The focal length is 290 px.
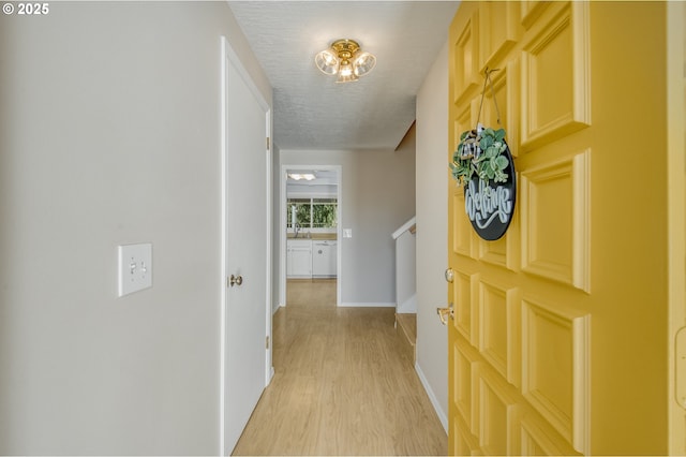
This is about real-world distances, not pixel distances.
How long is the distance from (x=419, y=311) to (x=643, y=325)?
6.40ft

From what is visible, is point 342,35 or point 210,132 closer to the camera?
point 210,132

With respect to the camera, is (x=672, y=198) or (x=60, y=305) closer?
(x=672, y=198)

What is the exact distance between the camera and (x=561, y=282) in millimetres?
588

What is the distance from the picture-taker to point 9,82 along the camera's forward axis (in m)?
0.51

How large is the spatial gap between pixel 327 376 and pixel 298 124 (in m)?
2.45

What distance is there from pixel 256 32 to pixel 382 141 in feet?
7.85

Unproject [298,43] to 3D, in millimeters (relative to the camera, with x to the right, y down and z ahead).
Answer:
(-260, -1080, 1710)

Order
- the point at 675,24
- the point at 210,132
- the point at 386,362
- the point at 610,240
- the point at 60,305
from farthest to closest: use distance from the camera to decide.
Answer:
the point at 386,362
the point at 210,132
the point at 60,305
the point at 610,240
the point at 675,24

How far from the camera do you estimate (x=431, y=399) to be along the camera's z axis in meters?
1.96

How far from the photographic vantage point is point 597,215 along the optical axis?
516mm

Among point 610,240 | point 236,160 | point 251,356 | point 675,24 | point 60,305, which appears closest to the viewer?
point 675,24

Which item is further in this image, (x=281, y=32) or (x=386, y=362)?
(x=386, y=362)

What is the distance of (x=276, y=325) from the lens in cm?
350

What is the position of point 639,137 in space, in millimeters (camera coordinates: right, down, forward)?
(446, -136, 441)

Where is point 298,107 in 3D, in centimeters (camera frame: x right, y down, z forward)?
(-41, -111, 269)

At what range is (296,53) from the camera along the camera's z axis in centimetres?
181

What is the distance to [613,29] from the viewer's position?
48cm

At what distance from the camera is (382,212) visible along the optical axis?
4.32 metres

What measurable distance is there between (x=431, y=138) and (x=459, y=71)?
38.0 inches

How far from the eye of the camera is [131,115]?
0.77 meters

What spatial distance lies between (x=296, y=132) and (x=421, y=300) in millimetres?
2335

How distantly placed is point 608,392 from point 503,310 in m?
0.31
